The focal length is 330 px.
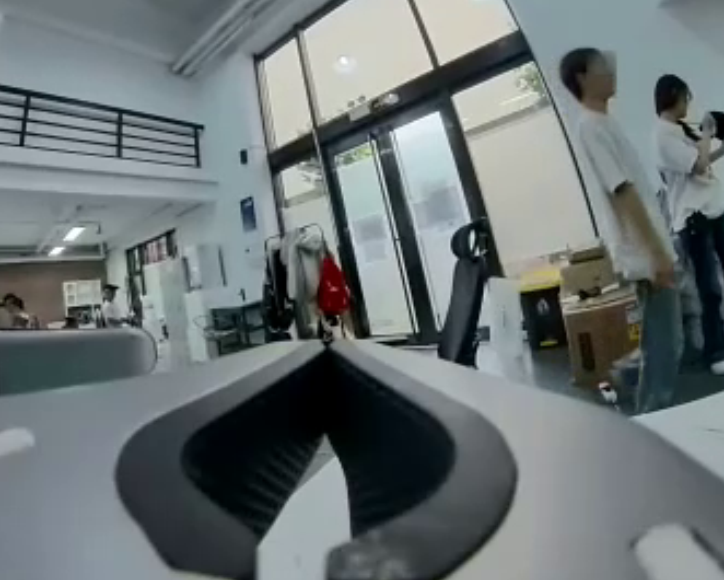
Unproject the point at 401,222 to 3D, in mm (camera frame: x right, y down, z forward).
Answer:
(389, -641, 3176)

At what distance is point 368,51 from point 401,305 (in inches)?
104.83

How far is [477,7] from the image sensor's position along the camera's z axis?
216.4 centimetres

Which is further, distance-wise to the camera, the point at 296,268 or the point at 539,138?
the point at 296,268

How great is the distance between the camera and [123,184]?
129.87 inches

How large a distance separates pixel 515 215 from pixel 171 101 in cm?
458.0

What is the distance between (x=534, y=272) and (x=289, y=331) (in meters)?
2.467

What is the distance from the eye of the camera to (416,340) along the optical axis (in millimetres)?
3368

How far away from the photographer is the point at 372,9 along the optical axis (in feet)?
8.748

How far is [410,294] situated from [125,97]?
427.5cm

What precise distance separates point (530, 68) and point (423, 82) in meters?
0.973

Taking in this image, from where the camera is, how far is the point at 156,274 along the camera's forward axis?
4.521 m

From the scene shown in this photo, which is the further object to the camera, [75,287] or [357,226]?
[75,287]

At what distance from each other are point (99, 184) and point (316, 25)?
10.886ft

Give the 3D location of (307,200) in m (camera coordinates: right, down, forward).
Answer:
(-0.631, -1.018, 3.699)

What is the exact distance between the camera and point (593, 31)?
1653 mm

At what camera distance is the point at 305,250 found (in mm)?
3333

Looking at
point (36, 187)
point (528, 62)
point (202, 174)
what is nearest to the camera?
point (528, 62)

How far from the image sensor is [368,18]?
272.4 centimetres

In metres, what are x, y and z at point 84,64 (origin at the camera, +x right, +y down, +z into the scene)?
(-3.534, -2.567, 2.637)

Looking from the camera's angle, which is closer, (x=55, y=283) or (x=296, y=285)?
(x=296, y=285)

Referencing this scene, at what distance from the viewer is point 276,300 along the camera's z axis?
3.540 m

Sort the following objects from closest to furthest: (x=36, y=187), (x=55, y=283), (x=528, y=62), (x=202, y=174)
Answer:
(x=528, y=62) < (x=36, y=187) < (x=202, y=174) < (x=55, y=283)
